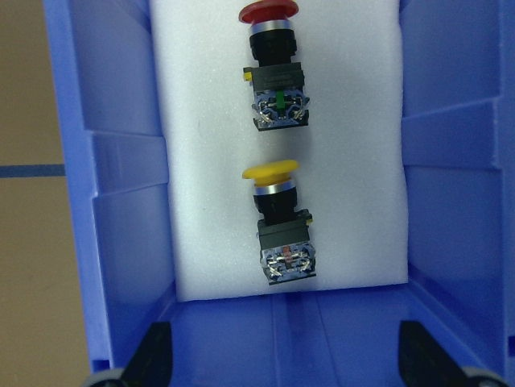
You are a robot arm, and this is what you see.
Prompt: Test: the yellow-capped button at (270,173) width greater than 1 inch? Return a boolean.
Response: false

